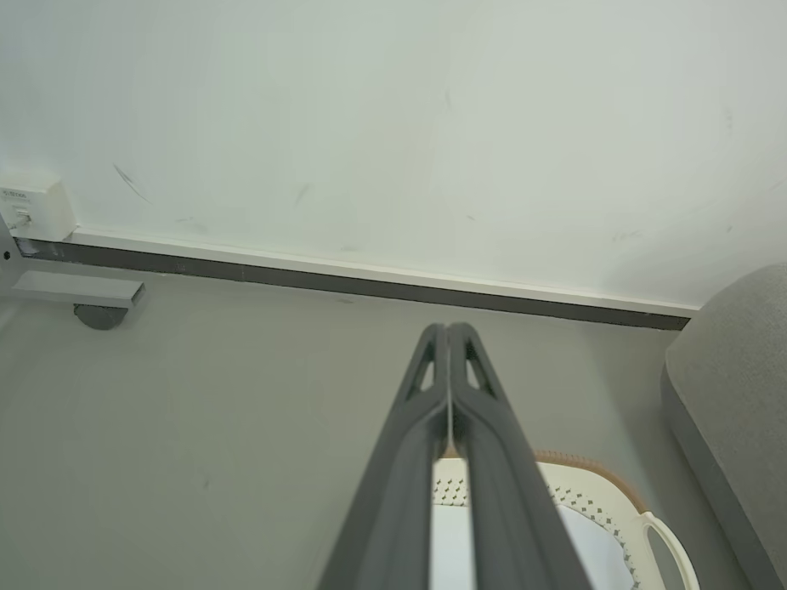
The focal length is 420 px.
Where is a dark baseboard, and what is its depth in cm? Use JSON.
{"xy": [54, 251], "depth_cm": 68.7}
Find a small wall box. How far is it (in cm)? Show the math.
Location: (28, 193)
Endpoints: (21, 171), (46, 240)
Size in pixels = sqrt((46 - 21)^2 + (240 - 171)^2) = 73 px
True size: about 10.8 cm
Depth = focal length * true size / size in pixels = 420 * 10.8 / 73 = 62.1 cm
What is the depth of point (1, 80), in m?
0.536
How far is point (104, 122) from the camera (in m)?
0.585
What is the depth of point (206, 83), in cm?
56.1
